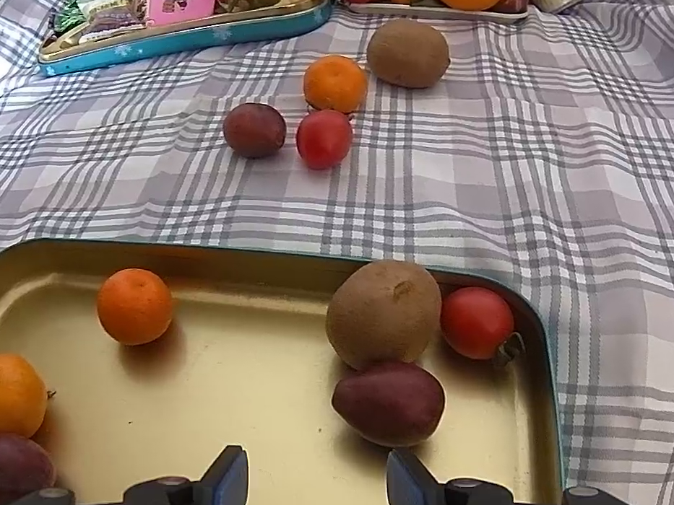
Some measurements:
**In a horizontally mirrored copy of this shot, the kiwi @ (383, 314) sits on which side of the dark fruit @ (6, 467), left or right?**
left

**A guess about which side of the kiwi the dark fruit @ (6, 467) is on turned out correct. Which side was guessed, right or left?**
left

